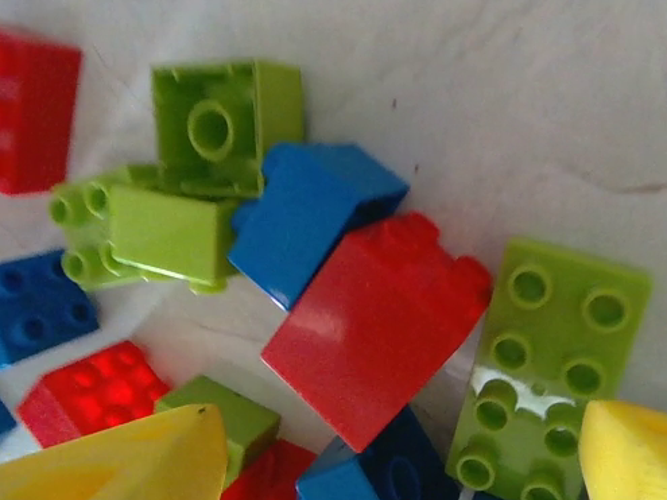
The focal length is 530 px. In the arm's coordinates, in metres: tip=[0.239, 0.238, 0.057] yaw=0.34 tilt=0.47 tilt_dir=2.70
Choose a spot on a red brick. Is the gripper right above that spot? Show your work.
Red brick: pixel (372, 322)
Spot straight below the gripper: (426, 395)
Error right in the picture ≈ -0.011 m
Error up in the picture ≈ 0.014 m
Picture right, in the arm's axes = (cos(yaw), sin(yaw)) = (cos(0.34), sin(0.34)) = (0.943, 0.333)
Picture up, in the arm's axes = (-sin(yaw), cos(yaw)) = (-0.333, 0.943)
Move = error right × picture right + error up × picture up = -0.011 × (0.943, 0.333) + 0.014 × (-0.333, 0.943) = (-0.015, 0.010) m
New position = tip + move = (0.239, 0.238) + (-0.015, 0.010) = (0.224, 0.248) m
Length of the move = √((-0.015)² + 0.010²) = 0.018 m
Lined up (within 0.02 m)? 0.018 < 0.02, so yes
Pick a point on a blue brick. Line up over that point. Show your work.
Blue brick: pixel (311, 209)
Spot straight below the gripper: (426, 395)
Error right in the picture ≈ -0.024 m
Error up in the picture ≈ 0.038 m
Picture right, in the arm's axes = (cos(yaw), sin(yaw)) = (cos(0.34), sin(0.34)) = (0.943, 0.333)
Picture up, in the arm's axes = (-sin(yaw), cos(yaw)) = (-0.333, 0.943)
Move = error right × picture right + error up × picture up = -0.024 × (0.943, 0.333) + 0.038 × (-0.333, 0.943) = (-0.035, 0.028) m
New position = tip + move = (0.239, 0.238) + (-0.035, 0.028) = (0.204, 0.266) m
Length of the move = √((-0.035)² + 0.028²) = 0.045 m
Lined up before the move (within 0.02 m)? 0.045 ≥ 0.02, so no
